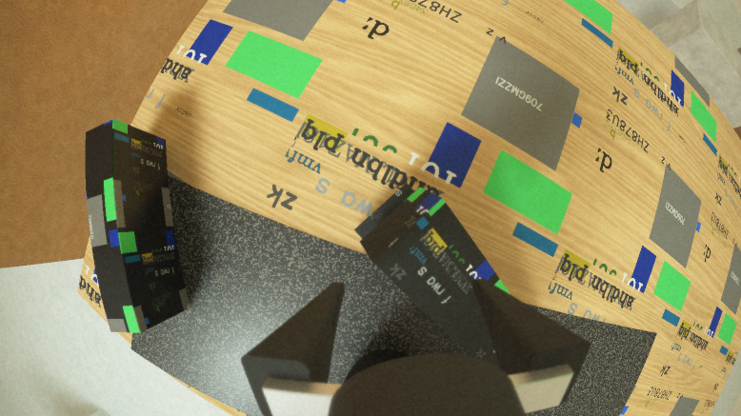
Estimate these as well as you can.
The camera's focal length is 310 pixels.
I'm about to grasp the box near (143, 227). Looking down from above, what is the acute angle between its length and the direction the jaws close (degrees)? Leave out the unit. 80
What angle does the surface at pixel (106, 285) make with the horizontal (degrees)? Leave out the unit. 0
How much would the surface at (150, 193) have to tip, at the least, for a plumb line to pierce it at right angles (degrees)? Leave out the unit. 90
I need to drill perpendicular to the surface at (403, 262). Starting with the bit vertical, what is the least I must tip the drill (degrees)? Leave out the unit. 22
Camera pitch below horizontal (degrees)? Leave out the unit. 89
